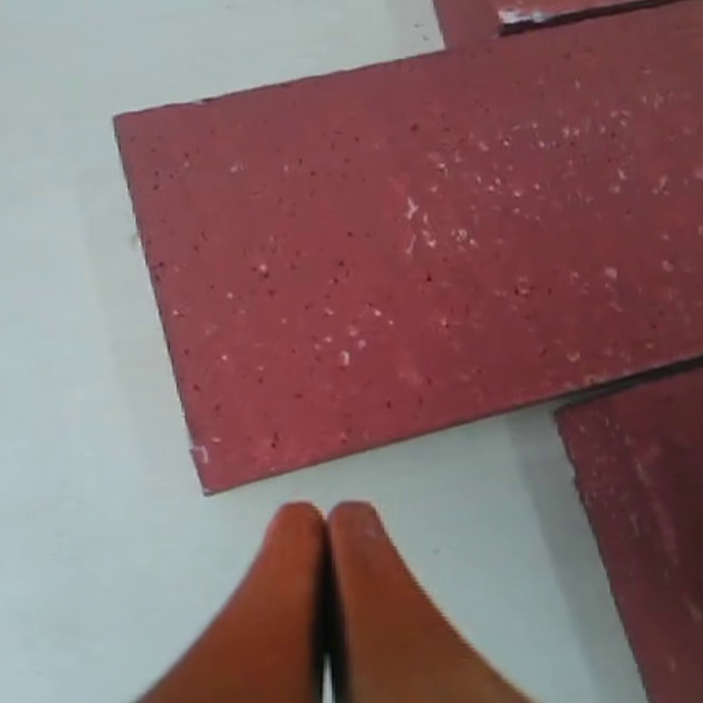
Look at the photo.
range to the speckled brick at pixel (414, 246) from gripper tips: 14.7 centimetres
